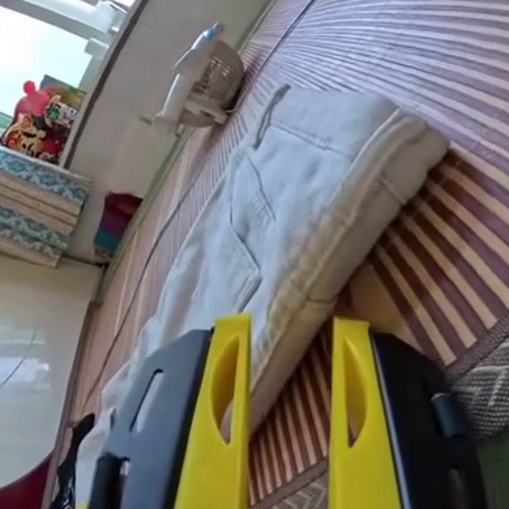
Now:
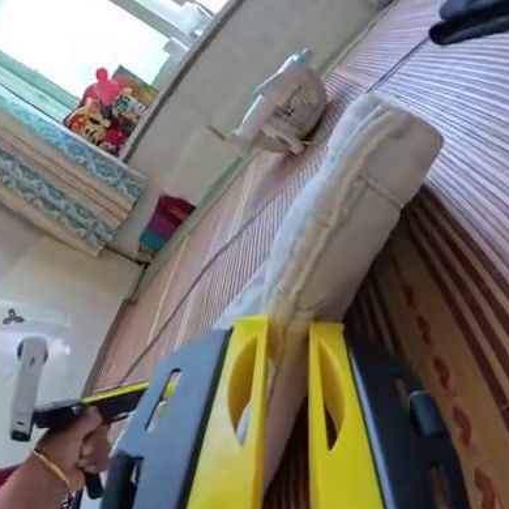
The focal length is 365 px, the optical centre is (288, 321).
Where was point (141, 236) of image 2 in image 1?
[95, 238]
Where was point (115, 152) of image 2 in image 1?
[55, 160]
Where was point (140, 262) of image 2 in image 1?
[99, 264]
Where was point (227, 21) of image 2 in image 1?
[142, 12]
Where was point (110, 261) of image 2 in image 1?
[69, 268]
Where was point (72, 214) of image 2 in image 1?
[24, 230]
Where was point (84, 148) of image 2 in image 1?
[24, 162]
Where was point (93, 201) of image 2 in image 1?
[41, 213]
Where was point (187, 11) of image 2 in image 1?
[101, 9]
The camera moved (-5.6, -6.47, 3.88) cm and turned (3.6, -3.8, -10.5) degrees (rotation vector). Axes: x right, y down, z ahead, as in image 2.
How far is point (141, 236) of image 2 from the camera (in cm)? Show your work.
Same point in image 1: (95, 238)
Lens distortion: too large to triangulate
Depth by eye ≈ 257.1 cm
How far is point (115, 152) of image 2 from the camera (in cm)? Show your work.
Same point in image 1: (55, 160)
Lens distortion: too large to triangulate
Depth by eye ≈ 222.0 cm
